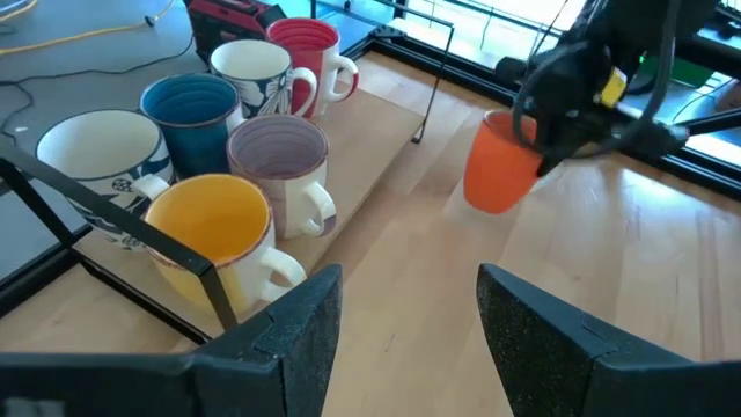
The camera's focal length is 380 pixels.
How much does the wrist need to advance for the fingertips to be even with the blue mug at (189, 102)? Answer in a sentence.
Counting only the direction the gripper points, the blue mug at (189, 102) is ahead of the jaw tips by 28.7 cm.

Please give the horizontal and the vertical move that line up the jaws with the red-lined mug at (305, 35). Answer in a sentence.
Depth aside, aligning with the red-lined mug at (305, 35) needs a move of 9.8 cm to the left and 10.4 cm up.

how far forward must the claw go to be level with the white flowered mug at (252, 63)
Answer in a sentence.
The axial distance from the jaws to the white flowered mug at (252, 63) is 34.1 cm.

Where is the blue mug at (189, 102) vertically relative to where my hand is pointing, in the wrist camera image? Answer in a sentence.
From the hand camera's perspective, the blue mug at (189, 102) is offset from the gripper centerline by 3.2 cm up.

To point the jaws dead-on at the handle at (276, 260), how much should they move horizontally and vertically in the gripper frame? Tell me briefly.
Shift 8.3 cm to the left and 7.1 cm down.

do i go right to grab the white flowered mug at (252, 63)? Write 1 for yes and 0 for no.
0

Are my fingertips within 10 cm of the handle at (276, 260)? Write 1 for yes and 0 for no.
0

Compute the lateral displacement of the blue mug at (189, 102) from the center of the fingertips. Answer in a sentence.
To be in line with the blue mug at (189, 102), the fingertips should slide 19.4 cm to the left.

